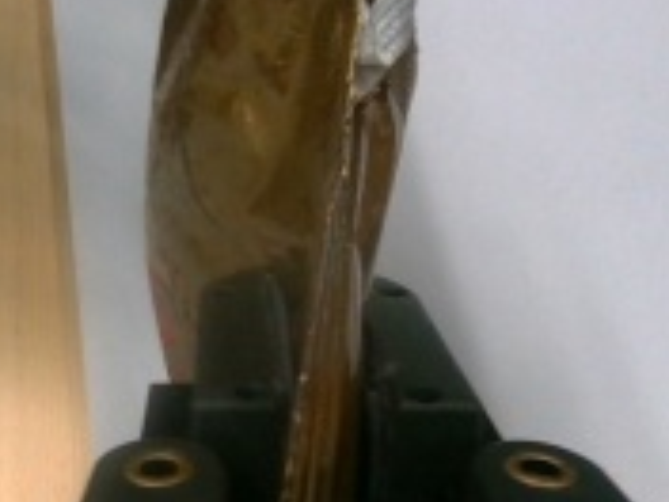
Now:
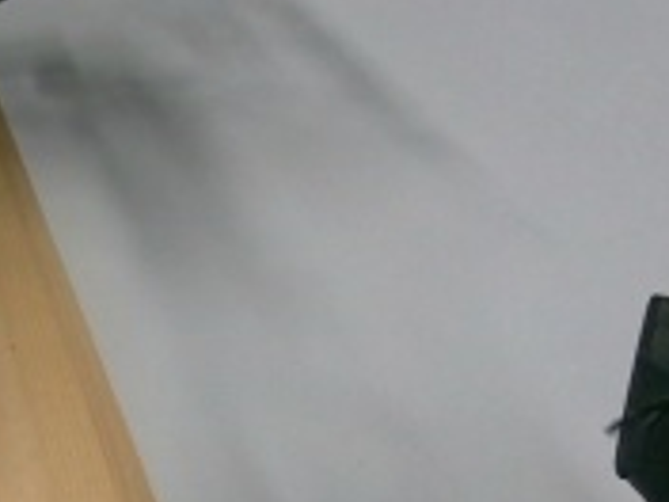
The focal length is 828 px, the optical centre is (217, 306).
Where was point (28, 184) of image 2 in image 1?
[65, 155]
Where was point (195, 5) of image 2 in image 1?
out of view
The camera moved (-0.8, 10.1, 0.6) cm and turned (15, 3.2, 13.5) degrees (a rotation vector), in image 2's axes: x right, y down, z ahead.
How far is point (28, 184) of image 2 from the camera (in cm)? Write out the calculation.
Same point in image 1: (65, 155)
Lens distortion: small
With the camera's turn undone = (65, 155) rotated by (-15, -3.2, -13.5) degrees = (12, 416)
Shift in y = 416 - 184 = 232 px
Pixels from centre = 416 - 306 = 110 px
Depth = (focal length · move down - pixels from centre · move ahead) / shift = (828 · 10.1 - 110 · 0.6) / 232 = (8362.8 - 66) / 232 = 8296.8 / 232 = 35.8 cm
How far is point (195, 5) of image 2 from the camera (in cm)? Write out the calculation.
Same point in image 1: out of view, so can't triangulate
Depth ≈ 43.6 cm
